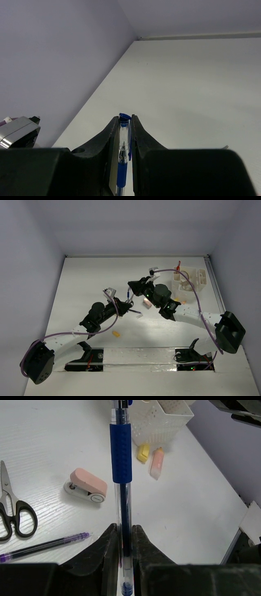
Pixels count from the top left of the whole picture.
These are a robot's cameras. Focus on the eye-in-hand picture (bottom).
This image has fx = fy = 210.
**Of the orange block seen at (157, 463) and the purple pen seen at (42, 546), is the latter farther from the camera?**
no

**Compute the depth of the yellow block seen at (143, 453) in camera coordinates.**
45.6 centimeters

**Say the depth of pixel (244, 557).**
45.2 centimeters

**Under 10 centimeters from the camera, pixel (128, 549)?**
no

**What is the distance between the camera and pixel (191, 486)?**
52.6 centimeters

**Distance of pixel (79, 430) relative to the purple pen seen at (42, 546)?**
23.6 centimeters

